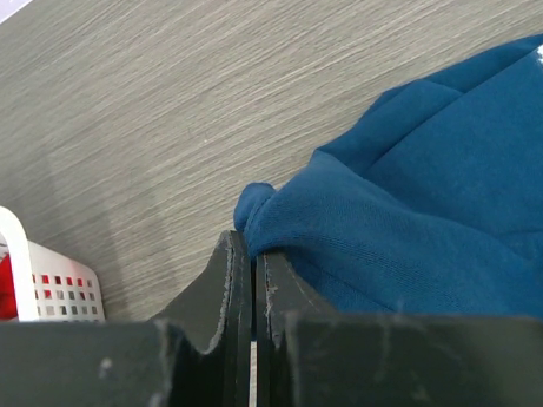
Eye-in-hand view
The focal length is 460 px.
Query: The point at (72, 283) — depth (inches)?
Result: The point at (72, 283) sits about 13.1 inches away.
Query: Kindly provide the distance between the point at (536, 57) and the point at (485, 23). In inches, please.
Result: Close to 1.9 inches.
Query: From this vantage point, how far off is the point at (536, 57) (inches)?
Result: About 9.9 inches.
